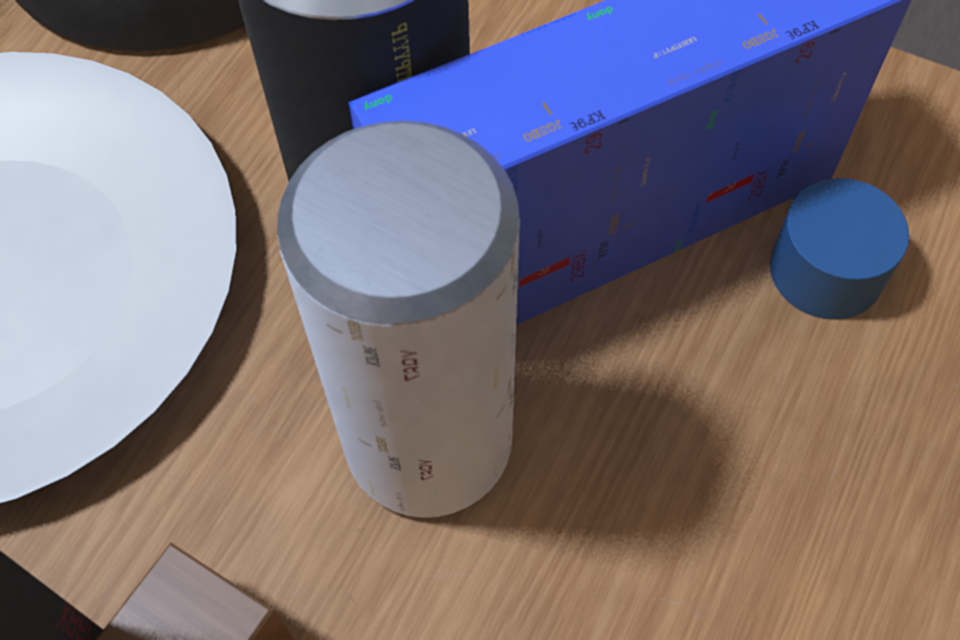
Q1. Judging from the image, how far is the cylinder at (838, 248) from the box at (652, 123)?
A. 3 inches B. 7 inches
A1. A.

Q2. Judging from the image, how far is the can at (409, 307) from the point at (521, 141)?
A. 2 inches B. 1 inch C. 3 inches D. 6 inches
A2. C.

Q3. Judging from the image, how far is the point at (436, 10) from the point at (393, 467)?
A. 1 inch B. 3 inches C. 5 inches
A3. C.

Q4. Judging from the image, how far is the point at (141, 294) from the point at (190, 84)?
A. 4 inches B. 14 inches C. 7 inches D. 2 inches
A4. A.

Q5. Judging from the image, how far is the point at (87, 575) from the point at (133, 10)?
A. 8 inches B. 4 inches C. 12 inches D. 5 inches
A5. A.

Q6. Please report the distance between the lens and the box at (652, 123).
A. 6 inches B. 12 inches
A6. B.

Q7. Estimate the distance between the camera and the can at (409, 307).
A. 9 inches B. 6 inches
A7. A.

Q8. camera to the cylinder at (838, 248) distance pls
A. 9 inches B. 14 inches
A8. B.

